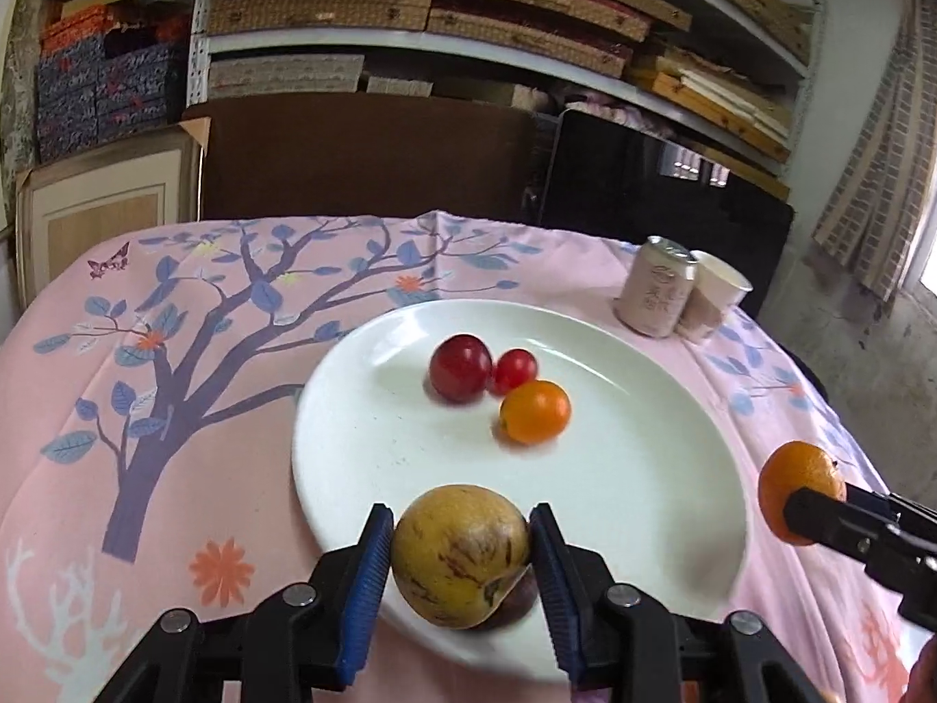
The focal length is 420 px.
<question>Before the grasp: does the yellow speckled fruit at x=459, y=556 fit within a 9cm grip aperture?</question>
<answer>Yes.</answer>
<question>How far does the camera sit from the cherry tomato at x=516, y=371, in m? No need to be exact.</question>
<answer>0.26m.</answer>
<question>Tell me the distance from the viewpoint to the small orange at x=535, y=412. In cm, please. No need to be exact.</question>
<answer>23cm.</answer>
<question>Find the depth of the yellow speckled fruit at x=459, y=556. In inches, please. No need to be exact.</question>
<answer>4in.</answer>
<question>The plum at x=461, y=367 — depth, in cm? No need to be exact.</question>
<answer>24cm.</answer>
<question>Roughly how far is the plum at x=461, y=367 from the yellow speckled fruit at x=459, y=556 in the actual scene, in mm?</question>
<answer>154mm.</answer>
